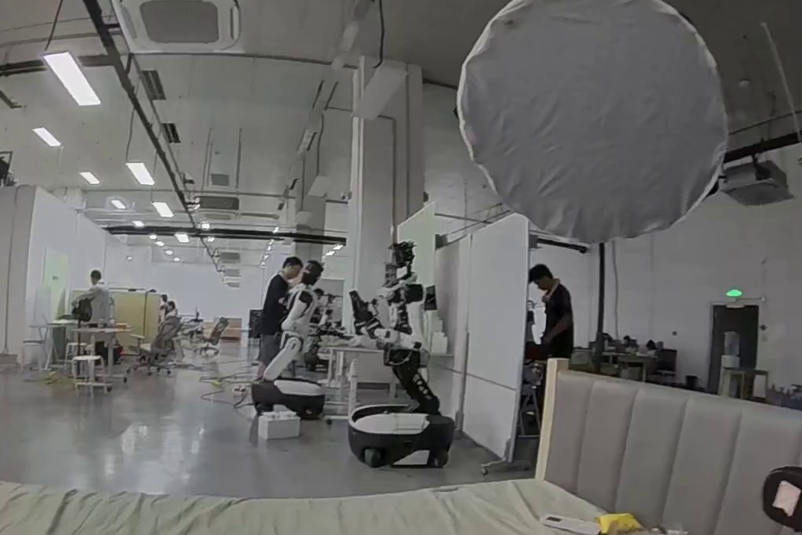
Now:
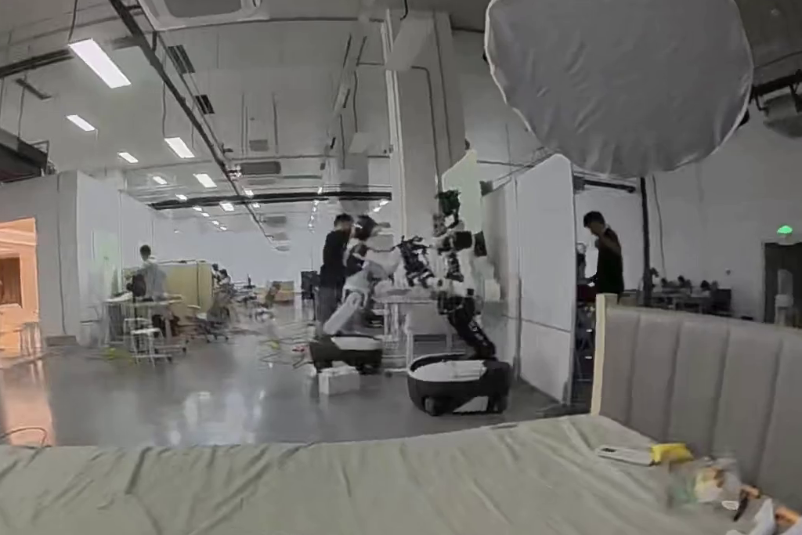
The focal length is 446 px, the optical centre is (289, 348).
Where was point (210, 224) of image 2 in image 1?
[163, 254]
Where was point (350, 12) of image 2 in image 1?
[325, 56]
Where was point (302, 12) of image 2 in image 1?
[278, 51]
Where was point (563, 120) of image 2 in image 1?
[528, 180]
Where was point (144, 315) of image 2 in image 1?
[87, 341]
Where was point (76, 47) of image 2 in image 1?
[51, 59]
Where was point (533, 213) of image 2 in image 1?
[486, 269]
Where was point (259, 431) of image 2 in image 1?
[194, 472]
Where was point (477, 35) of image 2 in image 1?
[448, 90]
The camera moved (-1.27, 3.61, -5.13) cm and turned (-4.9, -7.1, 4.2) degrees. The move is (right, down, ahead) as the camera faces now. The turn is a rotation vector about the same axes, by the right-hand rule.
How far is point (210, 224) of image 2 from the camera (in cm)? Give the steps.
Match in image 1: (163, 254)
Lens distortion: small
Corrected for the turn = (163, 254) rotated by (4.9, 7.1, -4.2) degrees = (211, 224)
Disparity in x = 211 - 210 = 1 px, too small to triangulate
Estimated depth ≈ 737.7 cm
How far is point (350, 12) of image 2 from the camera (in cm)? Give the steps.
Match in image 1: (325, 56)
Lens distortion: too large to triangulate
Estimated depth ≈ 548.2 cm
